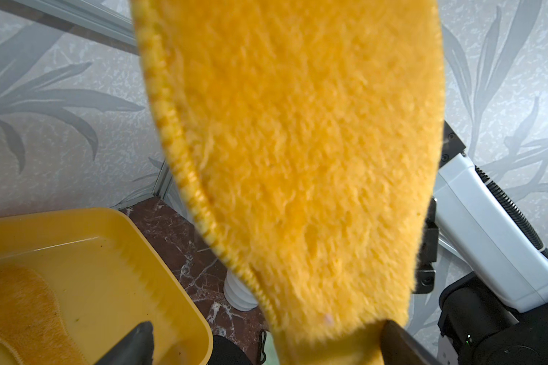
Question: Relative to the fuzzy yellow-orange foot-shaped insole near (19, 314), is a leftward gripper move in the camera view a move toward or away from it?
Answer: Toward

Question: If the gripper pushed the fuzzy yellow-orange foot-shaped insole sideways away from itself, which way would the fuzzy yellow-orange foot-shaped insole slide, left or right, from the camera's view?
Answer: Left

